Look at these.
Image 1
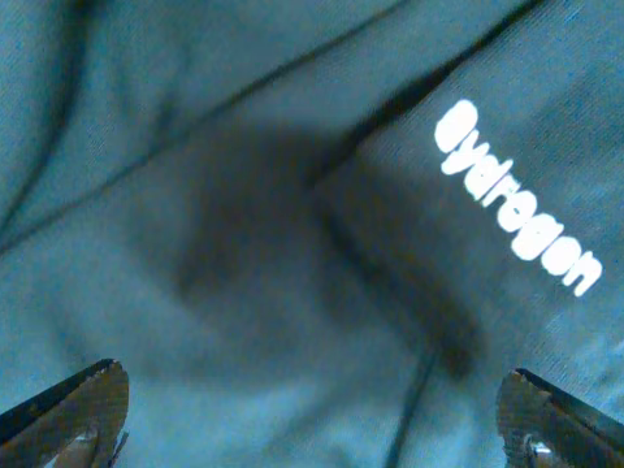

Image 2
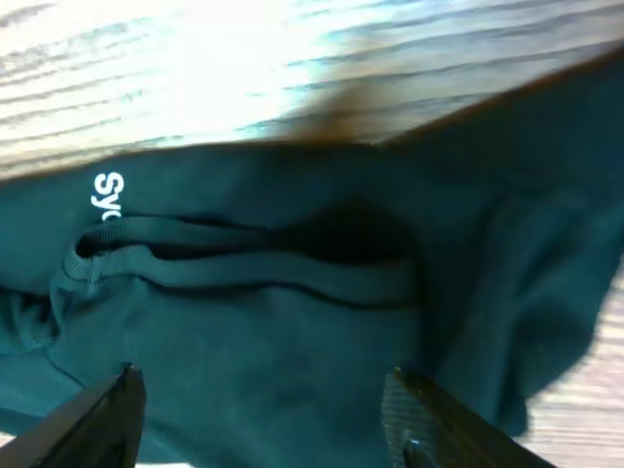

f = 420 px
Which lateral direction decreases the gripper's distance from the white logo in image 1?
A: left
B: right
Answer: B
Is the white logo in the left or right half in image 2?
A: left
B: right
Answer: A
